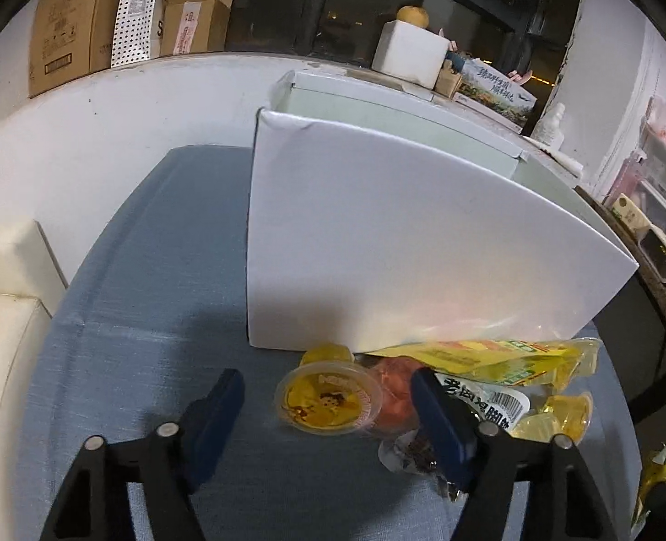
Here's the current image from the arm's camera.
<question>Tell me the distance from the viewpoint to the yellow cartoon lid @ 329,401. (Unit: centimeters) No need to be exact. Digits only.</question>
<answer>11</answer>
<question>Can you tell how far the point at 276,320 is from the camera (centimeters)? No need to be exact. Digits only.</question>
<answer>13</answer>
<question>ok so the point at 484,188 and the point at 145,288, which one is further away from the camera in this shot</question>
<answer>point at 145,288</answer>
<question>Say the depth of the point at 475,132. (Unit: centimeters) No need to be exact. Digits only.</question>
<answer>26</answer>
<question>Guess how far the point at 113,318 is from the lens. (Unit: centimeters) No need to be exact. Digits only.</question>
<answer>13</answer>
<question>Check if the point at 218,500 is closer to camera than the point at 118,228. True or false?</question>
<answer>true</answer>
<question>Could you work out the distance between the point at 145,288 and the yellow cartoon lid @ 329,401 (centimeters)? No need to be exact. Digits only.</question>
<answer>14</answer>
